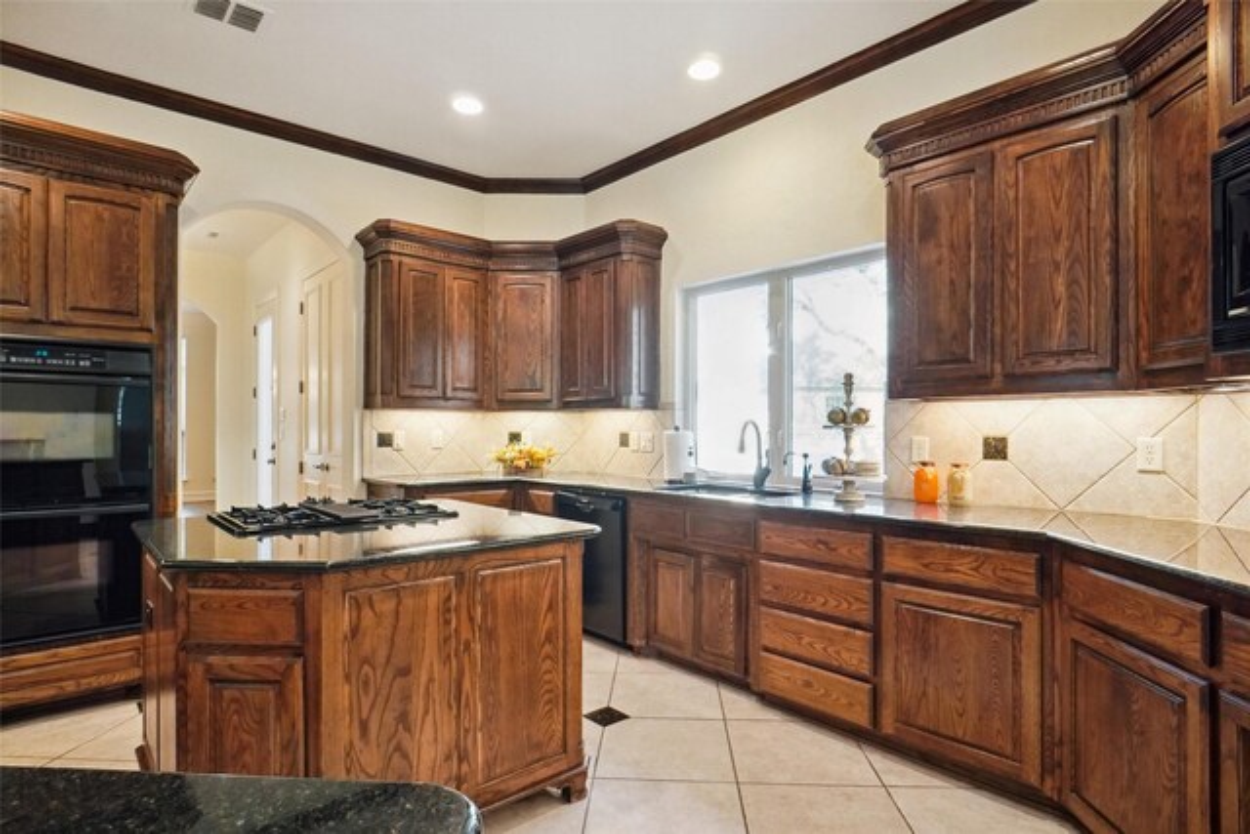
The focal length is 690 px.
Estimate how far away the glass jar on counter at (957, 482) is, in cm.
286.9
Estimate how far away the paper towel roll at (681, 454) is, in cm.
407.8
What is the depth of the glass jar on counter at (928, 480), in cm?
294.5
